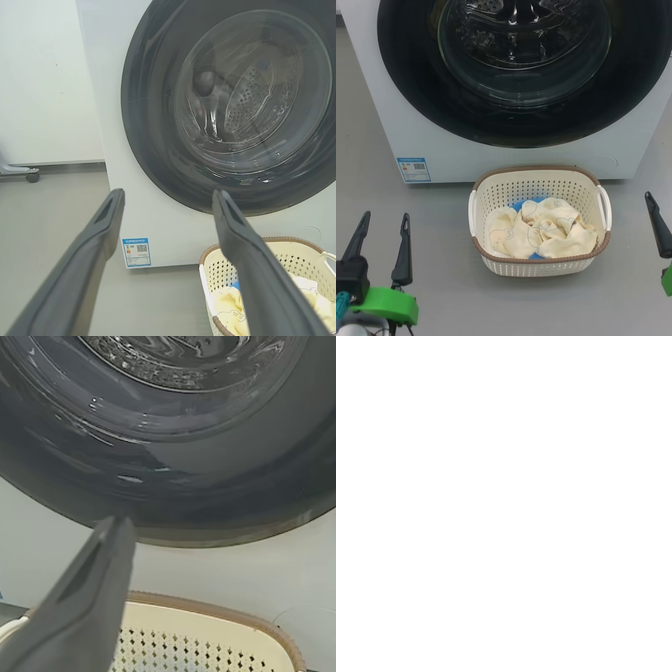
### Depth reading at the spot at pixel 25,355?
50.6 centimetres

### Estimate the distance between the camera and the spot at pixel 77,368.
51.9 centimetres

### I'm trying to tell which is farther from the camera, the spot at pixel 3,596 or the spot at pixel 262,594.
The spot at pixel 3,596

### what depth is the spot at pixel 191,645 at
59.0 centimetres

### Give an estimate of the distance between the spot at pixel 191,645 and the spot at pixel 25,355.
34.1 centimetres

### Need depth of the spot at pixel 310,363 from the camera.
38.7 centimetres

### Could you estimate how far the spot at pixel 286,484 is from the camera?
42.3 centimetres

